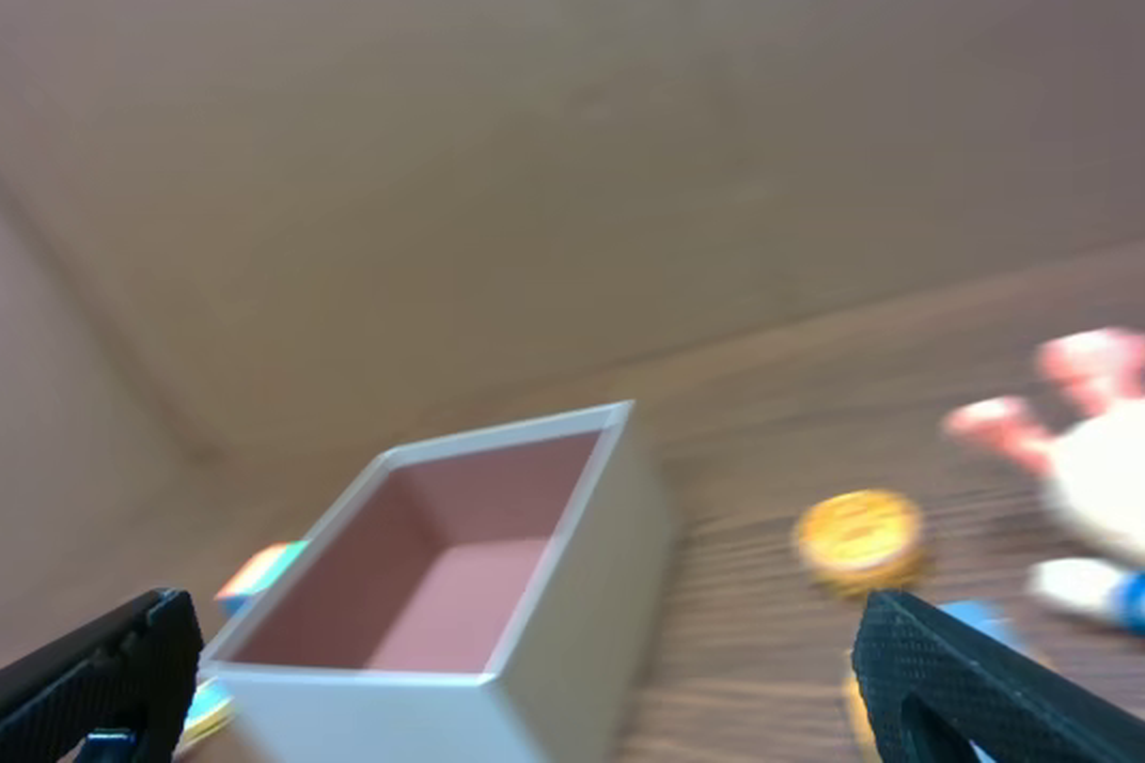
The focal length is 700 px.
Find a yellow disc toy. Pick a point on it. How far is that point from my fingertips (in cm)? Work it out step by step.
Where the fingertips would meet: pixel (517, 630), depth ≈ 9.5 cm
Yellow disc toy: pixel (859, 531), depth ≈ 32.8 cm
Forward = object depth − fingertip depth = 32.8 − 9.5 = 23.3 cm
Right of the fingertips ≈ 16.2 cm
Down from the fingertips ≈ 3.9 cm
Distance = √(forward² + right² + down²) = √(23.3² + 16.2² + 3.9²) = 28.6 cm
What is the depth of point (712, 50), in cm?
51.8
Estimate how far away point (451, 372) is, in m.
0.780
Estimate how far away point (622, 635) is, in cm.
33.4
